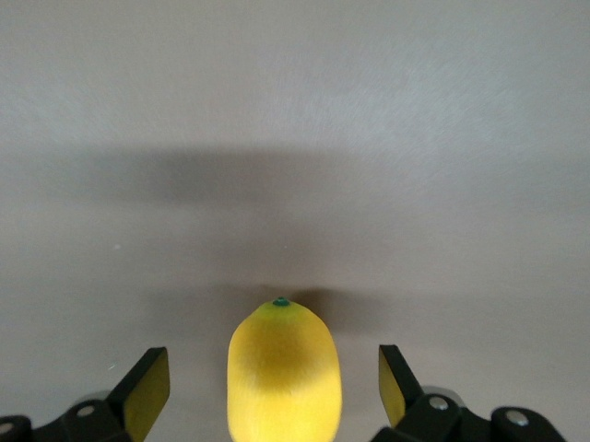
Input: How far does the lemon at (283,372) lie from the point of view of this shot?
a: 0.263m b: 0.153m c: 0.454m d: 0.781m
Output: b
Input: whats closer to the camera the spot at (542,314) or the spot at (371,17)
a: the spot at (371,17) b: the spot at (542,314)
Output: a
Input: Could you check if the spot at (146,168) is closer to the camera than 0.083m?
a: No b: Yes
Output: a
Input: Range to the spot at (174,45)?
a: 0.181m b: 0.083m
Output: a
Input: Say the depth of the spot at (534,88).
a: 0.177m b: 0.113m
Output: a
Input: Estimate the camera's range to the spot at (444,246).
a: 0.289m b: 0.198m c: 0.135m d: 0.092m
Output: b
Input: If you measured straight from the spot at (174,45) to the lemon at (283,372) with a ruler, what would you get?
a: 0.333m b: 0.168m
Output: b
